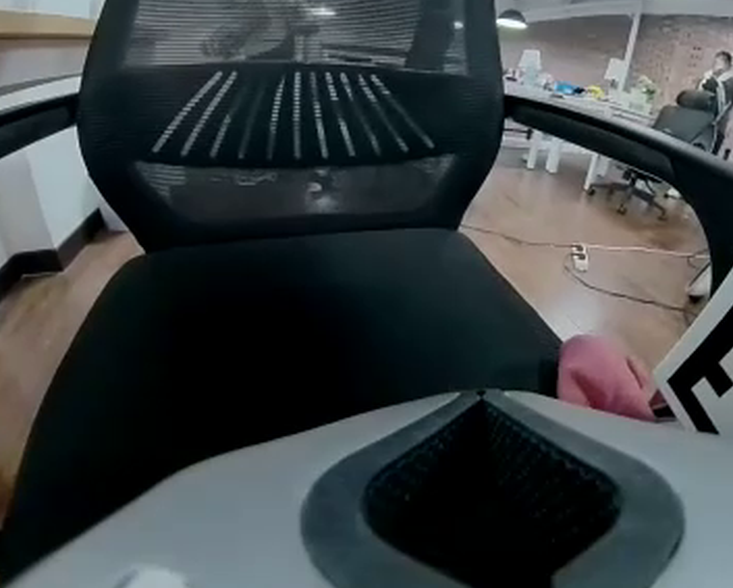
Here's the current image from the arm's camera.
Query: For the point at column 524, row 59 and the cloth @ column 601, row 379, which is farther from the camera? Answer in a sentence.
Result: Seen from the camera, of the point at column 524, row 59 and the cloth @ column 601, row 379 the further one is the point at column 524, row 59.
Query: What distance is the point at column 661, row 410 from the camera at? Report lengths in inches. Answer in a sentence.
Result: The distance between the camera and the point at column 661, row 410 comes out to 5.8 inches.
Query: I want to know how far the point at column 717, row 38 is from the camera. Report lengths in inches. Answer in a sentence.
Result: Looking through the camera, the point at column 717, row 38 is about 52.9 inches away.
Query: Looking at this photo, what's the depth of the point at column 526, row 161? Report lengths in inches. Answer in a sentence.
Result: The point at column 526, row 161 lies at roughly 104.3 inches from the camera.
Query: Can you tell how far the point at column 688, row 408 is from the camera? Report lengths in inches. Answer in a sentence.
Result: The estimated depth of the point at column 688, row 408 from the camera is 2.8 inches.
